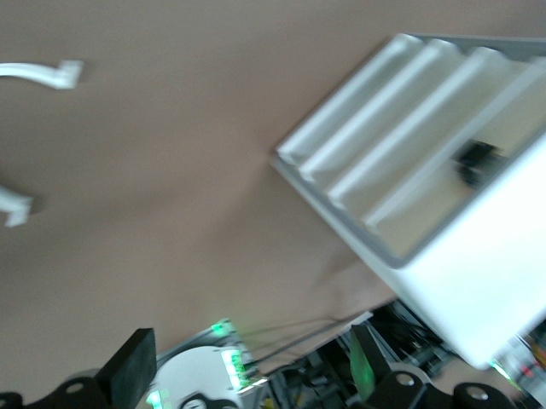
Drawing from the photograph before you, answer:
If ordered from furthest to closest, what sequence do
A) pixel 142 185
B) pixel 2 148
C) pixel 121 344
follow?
pixel 121 344 > pixel 142 185 > pixel 2 148

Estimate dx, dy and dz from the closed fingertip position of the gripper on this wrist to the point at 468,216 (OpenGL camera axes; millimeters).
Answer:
(174, 56, -113)

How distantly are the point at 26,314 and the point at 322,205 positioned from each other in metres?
0.441

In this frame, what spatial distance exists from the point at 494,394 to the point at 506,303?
363 mm

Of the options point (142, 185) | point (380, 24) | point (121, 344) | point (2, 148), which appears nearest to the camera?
point (2, 148)

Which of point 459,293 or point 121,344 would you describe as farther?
point 121,344

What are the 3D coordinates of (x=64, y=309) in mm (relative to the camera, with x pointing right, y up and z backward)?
(-311, -150, -482)

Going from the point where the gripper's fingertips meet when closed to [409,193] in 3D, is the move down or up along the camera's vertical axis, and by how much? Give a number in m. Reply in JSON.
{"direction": "up", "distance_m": 0.078}

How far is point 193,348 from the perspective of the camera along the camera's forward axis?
62.9 centimetres

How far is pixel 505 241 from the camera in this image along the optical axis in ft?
1.039

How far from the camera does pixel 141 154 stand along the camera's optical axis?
0.424 m

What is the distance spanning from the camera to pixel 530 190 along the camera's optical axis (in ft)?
0.963

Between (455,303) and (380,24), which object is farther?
(380,24)

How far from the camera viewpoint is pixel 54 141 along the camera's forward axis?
1.237 ft

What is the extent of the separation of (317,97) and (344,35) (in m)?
0.090

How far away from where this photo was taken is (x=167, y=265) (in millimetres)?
520

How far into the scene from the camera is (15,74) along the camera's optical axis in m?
0.331

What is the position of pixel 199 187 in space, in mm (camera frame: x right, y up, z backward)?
(-111, 31, -479)

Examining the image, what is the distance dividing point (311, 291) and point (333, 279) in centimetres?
5.4

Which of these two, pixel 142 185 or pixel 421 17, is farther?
pixel 421 17

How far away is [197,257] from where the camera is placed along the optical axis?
537mm

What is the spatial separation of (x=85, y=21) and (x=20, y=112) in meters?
0.120

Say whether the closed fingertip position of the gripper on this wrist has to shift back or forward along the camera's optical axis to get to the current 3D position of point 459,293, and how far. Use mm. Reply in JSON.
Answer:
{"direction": "forward", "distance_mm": 164}

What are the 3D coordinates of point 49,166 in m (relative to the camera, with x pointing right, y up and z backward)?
(-0.268, 0.049, -0.387)

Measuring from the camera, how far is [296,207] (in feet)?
1.877

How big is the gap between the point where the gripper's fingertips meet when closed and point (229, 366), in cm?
55.2

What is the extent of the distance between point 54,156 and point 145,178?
0.105 meters
